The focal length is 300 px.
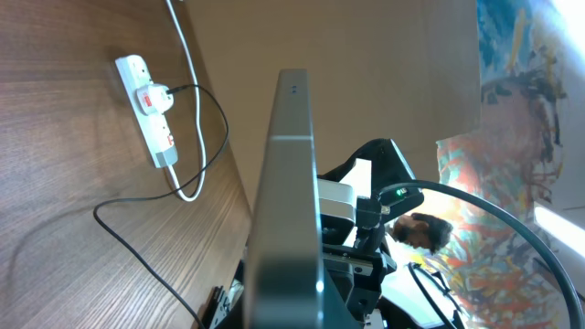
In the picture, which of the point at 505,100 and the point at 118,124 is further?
the point at 505,100

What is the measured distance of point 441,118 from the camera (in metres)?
0.890

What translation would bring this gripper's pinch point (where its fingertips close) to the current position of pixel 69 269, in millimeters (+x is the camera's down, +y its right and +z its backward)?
(90, -264, -252)

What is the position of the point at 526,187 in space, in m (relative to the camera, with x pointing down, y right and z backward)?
(0.206, 2.124, -2.671)

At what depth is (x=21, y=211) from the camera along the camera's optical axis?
1.010ft

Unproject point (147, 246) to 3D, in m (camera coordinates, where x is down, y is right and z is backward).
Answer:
(0.135, -0.241, -0.488)

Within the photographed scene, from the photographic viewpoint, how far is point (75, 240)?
36.1 cm

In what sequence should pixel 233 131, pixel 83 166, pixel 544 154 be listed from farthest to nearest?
pixel 544 154 → pixel 233 131 → pixel 83 166

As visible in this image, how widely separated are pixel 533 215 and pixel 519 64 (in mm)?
1404

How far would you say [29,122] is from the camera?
334mm

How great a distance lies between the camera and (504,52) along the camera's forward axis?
2.358 meters

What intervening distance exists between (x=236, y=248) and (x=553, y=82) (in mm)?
2837

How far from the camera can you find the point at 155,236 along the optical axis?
1.687ft

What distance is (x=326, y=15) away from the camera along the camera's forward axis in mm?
819

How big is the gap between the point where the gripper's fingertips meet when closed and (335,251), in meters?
0.121

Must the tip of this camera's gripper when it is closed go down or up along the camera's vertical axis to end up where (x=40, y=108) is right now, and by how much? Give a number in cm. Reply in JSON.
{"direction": "up", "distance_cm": 10.2}

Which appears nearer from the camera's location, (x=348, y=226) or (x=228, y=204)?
(x=348, y=226)

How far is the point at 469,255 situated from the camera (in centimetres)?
304.8

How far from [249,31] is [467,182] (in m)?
2.649

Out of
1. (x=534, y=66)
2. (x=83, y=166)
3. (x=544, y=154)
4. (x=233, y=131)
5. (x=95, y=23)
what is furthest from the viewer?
(x=544, y=154)

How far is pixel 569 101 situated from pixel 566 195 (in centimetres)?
84.5

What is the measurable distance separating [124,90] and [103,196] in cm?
19.7

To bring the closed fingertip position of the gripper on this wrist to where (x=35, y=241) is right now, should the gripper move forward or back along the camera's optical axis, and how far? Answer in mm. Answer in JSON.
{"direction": "forward", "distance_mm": 220}

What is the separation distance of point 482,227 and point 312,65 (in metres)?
2.893

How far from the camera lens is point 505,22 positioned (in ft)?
7.504

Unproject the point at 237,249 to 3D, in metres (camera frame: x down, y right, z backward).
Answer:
(0.247, -0.165, -0.871)

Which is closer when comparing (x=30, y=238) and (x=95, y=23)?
(x=30, y=238)
